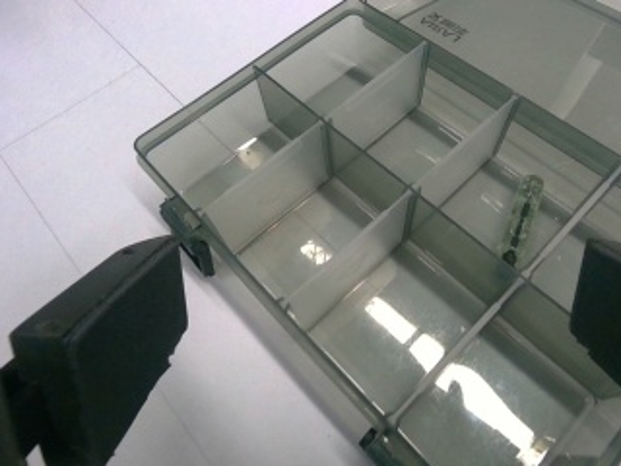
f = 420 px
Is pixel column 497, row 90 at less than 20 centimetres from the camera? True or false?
true
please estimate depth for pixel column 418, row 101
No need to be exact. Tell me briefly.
I'd estimate 22 centimetres.
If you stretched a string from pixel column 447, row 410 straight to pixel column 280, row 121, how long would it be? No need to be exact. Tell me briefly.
They're about 15 centimetres apart.
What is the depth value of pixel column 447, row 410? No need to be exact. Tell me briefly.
Pixel column 447, row 410 sits about 15 centimetres away.
